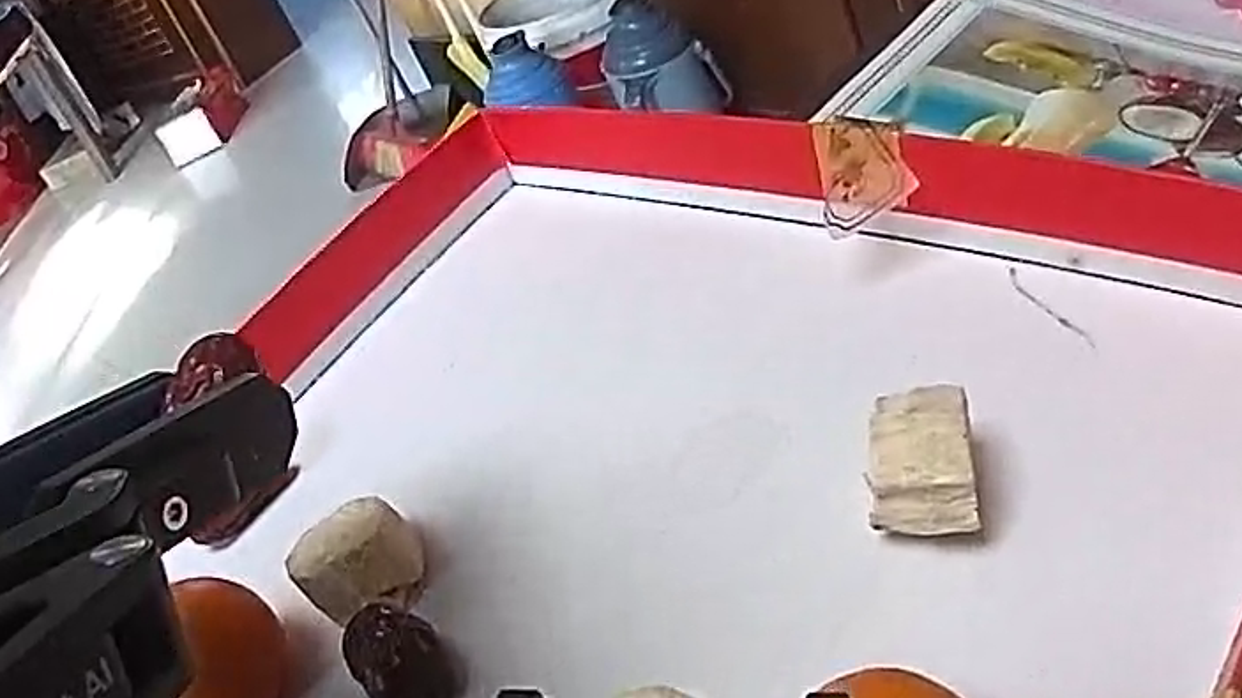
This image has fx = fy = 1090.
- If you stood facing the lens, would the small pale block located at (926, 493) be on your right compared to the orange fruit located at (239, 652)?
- no
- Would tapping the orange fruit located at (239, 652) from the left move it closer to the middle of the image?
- yes
